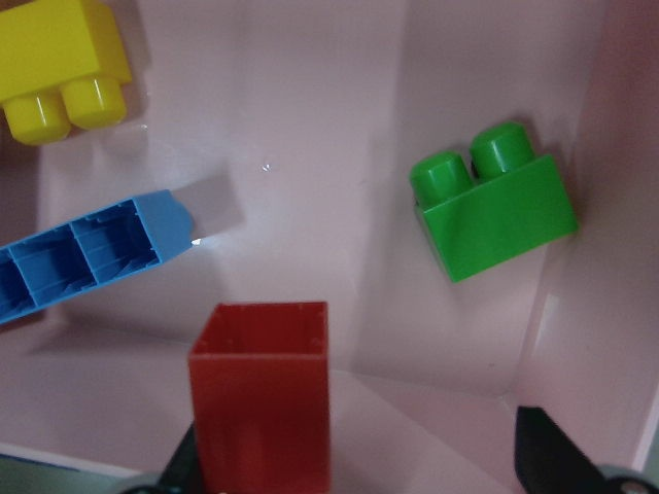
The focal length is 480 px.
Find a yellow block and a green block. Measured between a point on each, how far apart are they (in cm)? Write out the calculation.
Yellow block: at (63, 57), depth ≈ 21.8 cm
Green block: at (484, 221), depth ≈ 22.1 cm
Offset in the image plane ≈ 20.9 cm
Depth offset = 22.1 - 21.8 = 0.3 cm
Straight-line distance = √(offset in the image plane² + depth offset²) = √(20.9² + 0.3²) = 20.9 cm
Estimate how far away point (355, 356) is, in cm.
27.0
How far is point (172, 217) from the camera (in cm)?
23.6
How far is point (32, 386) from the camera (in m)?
0.220
